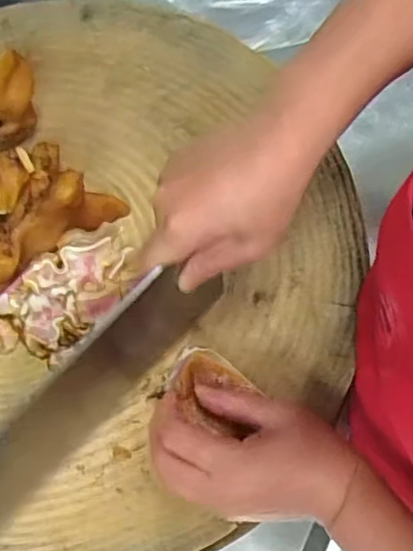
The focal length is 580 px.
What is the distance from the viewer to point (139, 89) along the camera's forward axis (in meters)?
0.503

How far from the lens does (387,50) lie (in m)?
0.301

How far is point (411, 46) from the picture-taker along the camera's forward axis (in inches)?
11.95

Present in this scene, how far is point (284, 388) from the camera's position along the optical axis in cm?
41.9

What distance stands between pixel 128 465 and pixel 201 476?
3.66 inches

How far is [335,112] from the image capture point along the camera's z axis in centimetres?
31.1

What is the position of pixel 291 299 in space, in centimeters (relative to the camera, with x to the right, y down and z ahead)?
(6.7, 1.9, 43.9)

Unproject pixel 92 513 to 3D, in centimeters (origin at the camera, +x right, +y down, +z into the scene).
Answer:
(-8.1, 17.1, 40.6)

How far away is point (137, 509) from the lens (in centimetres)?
40.1

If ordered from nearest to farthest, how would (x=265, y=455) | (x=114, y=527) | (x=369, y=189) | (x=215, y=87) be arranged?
1. (x=265, y=455)
2. (x=114, y=527)
3. (x=215, y=87)
4. (x=369, y=189)

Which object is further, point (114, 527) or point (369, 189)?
point (369, 189)

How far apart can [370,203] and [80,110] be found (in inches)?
11.05

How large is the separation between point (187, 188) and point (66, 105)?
0.226 m

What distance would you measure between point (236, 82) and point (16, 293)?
0.248 meters

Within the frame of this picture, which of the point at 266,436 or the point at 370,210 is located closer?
the point at 266,436

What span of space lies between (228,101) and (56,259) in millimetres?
194

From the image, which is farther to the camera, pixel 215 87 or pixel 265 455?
pixel 215 87

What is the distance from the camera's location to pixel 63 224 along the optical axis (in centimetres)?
42.5

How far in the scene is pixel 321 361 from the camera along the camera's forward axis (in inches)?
16.65

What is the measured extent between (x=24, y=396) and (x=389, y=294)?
296 millimetres

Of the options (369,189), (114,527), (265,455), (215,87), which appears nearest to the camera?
(265,455)

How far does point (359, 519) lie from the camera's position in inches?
13.13

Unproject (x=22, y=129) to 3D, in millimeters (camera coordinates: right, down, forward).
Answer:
(-144, -114, 479)
